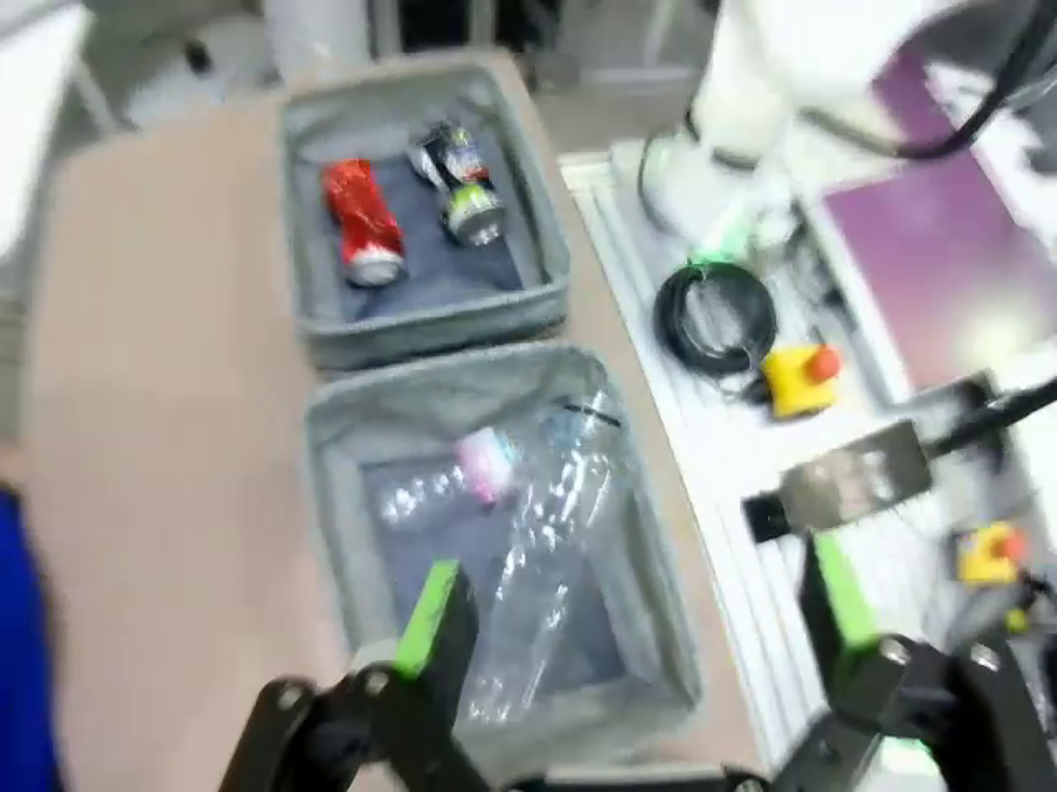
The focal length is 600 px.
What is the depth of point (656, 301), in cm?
70.3
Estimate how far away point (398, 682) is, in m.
0.095
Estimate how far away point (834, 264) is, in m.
0.722
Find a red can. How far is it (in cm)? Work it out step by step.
Position in the image: (364, 223)
Endpoints: (339, 229), (392, 214)
Apparent size = √((392 - 339)² + (229 - 214)²) = 55 px
True size ≈ 4.8 cm
Depth = focal length × true size / apparent size = 600 × 4.8 / 55 = 52.4 cm
